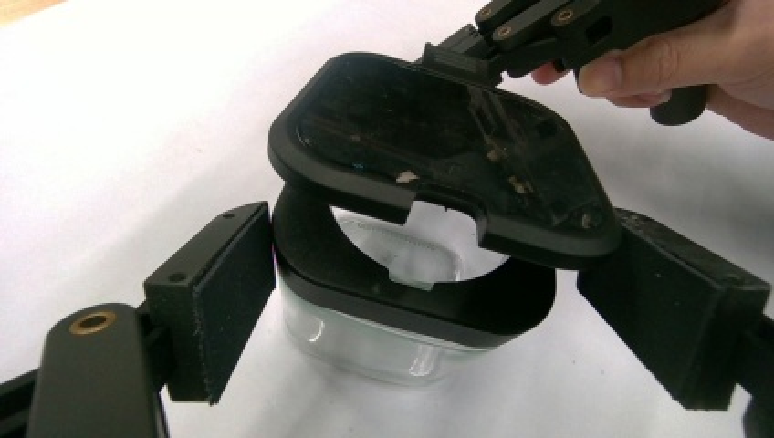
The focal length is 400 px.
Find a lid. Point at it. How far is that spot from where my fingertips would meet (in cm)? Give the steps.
Where the fingertips would meet: at (422, 226), depth: about 11.2 cm
Lid: at (393, 135), depth: about 8.4 cm
Forward = object depth - fingertip depth = 8.4 - 11.2 = -2.8 cm
Right of the fingertips: about -0.9 cm
Down from the fingertips: about -1.9 cm
Straight-line distance = sqrt(forward^2 + right^2 + down^2) = sqrt((-2.8)^2 + (-0.9)^2 + (-1.9)^2) = 3.5 cm
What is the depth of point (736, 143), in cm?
28.8
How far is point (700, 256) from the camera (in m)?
0.07
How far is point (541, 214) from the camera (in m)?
0.08
